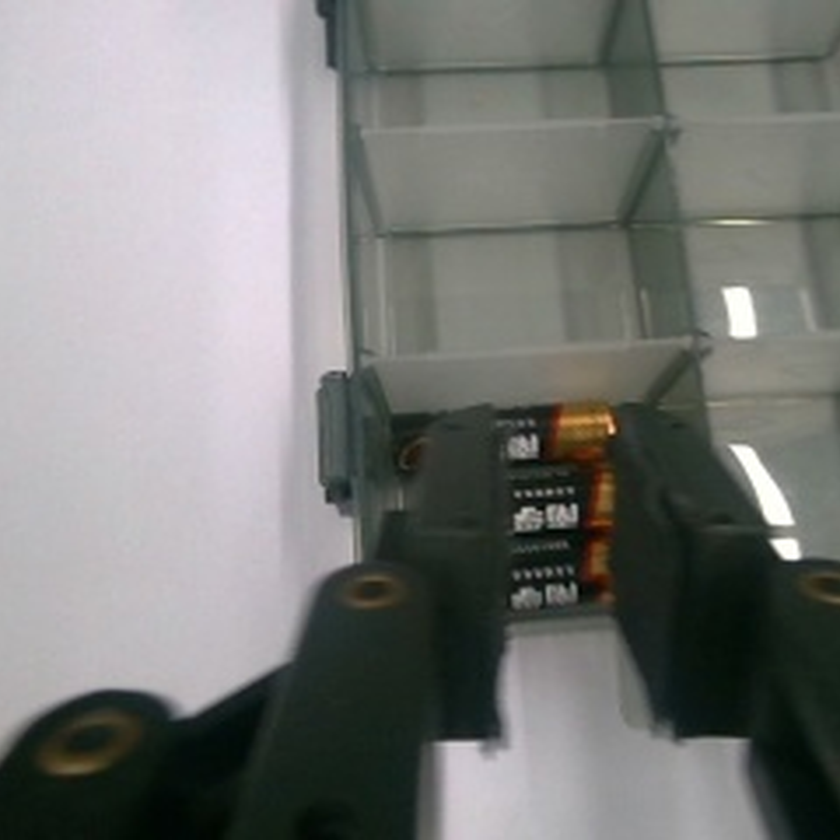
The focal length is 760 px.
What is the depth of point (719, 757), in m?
0.165
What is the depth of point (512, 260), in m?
0.191
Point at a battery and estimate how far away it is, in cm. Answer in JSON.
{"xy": [558, 495], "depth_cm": 16.5}
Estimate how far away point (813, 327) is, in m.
0.190
